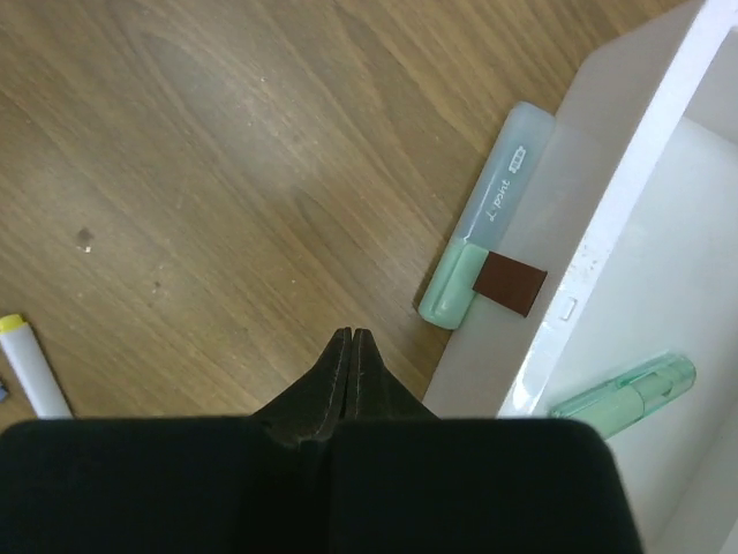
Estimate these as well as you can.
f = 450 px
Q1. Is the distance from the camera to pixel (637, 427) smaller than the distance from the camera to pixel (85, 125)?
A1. nope

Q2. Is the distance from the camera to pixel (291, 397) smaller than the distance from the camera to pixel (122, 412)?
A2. yep

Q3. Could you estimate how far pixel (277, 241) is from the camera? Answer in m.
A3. 0.229 meters

